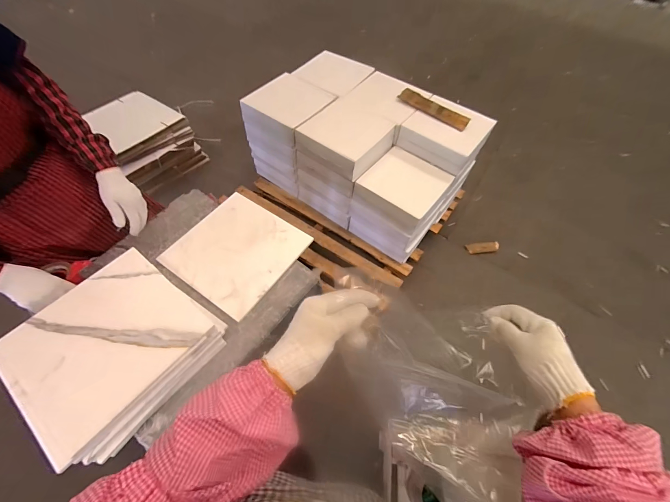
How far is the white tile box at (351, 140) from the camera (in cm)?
131.9
